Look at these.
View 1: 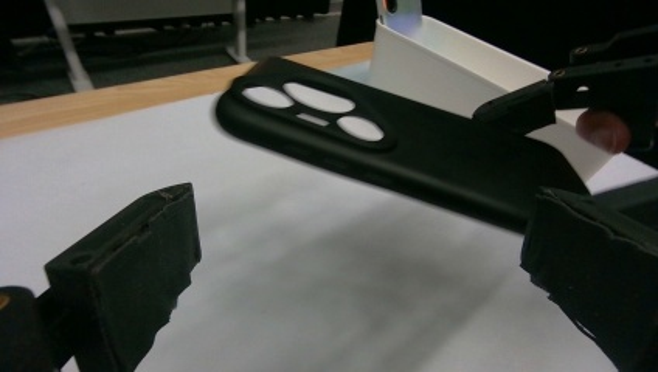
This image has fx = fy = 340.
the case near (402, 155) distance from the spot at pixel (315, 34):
242.4cm
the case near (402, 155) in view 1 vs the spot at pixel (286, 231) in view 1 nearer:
the case near (402, 155) in view 1
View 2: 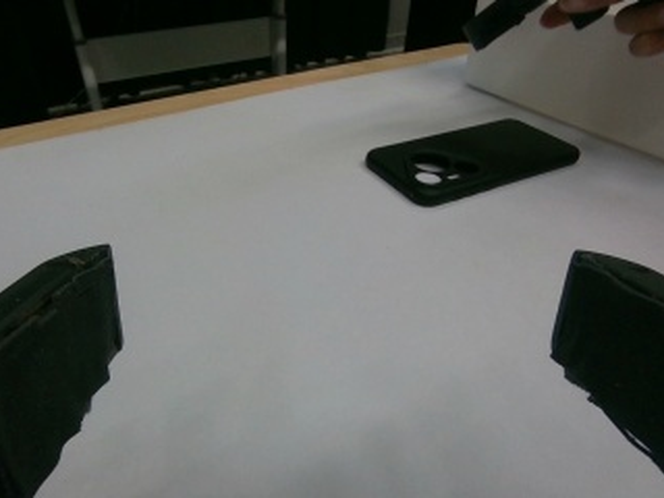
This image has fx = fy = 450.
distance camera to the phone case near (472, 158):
35.0cm
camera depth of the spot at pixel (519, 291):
25.2cm
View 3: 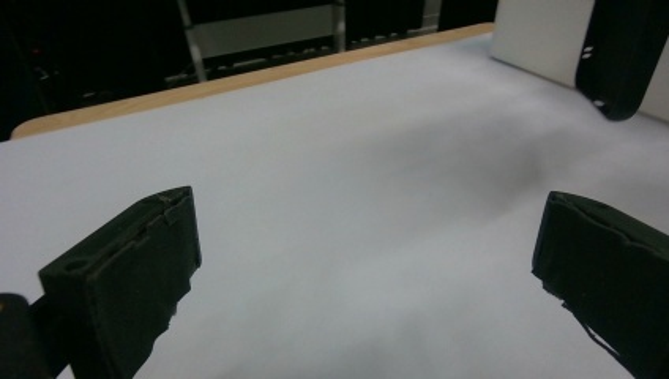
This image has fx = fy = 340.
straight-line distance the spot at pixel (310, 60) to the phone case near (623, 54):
41.8cm
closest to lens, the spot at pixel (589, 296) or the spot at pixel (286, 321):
the spot at pixel (589, 296)
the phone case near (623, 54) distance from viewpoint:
18.7cm
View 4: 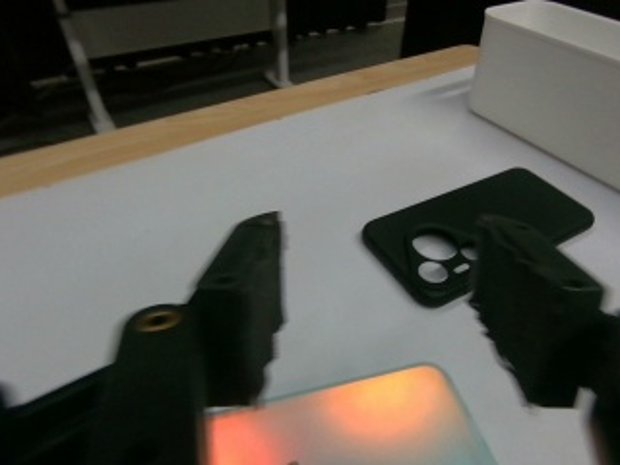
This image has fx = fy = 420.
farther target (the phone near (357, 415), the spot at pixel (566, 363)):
the phone near (357, 415)
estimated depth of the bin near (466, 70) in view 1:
32.3cm
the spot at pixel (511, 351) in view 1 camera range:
22.4cm
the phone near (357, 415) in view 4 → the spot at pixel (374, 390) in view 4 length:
1.5cm
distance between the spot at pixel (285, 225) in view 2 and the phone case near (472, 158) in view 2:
15.8cm
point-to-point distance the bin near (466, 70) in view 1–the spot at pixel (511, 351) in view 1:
24.4cm
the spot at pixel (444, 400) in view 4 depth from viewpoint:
19.9cm
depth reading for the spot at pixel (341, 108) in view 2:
44.5cm
